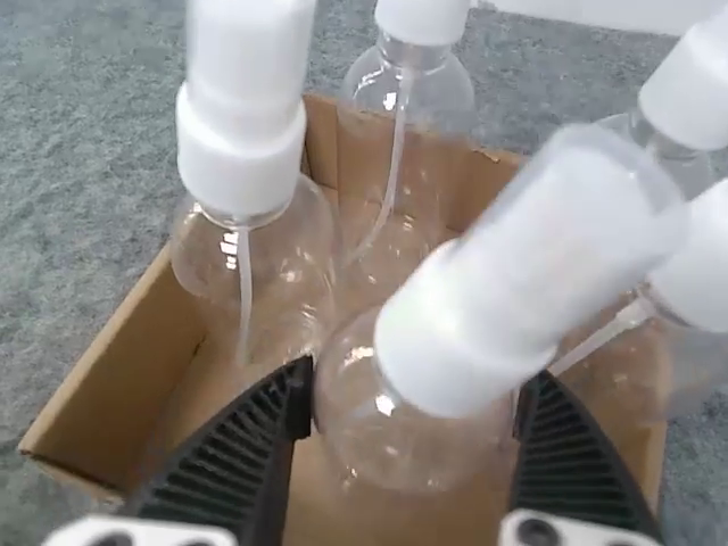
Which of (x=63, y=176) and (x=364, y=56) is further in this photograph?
(x=63, y=176)

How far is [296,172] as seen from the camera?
100 mm

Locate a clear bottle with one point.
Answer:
(408, 428)

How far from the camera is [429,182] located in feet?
0.572

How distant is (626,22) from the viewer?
34.1 cm

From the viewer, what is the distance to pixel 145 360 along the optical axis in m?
0.168

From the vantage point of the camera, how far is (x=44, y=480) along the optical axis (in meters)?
0.175

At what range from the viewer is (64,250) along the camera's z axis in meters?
0.226

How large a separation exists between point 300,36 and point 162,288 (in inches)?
4.50

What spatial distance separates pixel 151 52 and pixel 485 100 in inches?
7.85

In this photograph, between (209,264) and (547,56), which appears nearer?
(209,264)

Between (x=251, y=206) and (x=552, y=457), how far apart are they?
0.072 m

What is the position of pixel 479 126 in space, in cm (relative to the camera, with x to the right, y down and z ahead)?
(5.9, -8.2, 28.7)

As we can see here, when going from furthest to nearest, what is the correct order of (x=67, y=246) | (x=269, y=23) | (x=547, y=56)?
1. (x=547, y=56)
2. (x=67, y=246)
3. (x=269, y=23)

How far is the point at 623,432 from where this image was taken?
150 mm

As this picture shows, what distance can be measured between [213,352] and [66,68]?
0.208m

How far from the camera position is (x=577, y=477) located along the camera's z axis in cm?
8.8

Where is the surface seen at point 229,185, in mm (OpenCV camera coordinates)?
(-27, -16, 94)
